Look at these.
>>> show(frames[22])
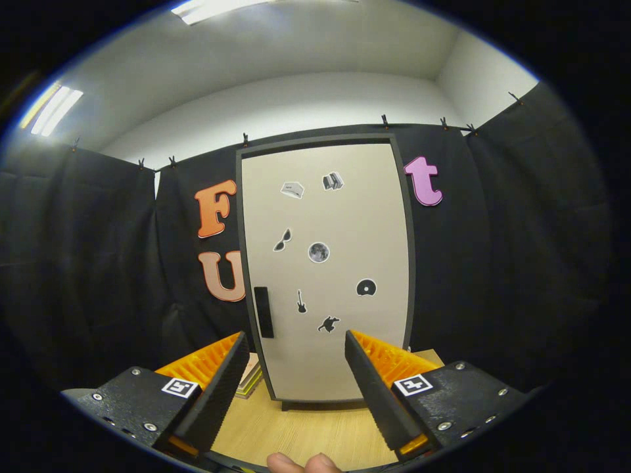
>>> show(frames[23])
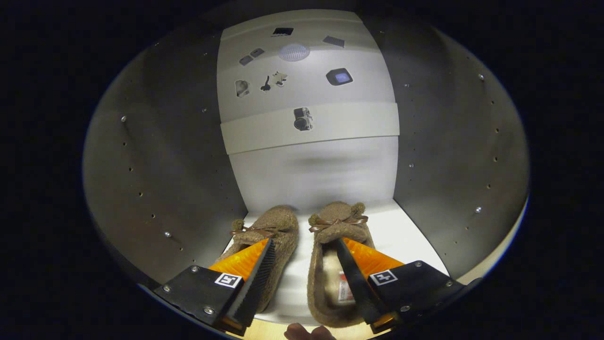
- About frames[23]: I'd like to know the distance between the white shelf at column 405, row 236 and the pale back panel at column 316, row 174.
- 21.0 centimetres
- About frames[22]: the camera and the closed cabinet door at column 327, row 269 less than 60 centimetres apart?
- yes
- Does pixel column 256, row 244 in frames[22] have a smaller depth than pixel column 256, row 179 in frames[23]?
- no
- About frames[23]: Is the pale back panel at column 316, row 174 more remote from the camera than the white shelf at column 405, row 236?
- yes
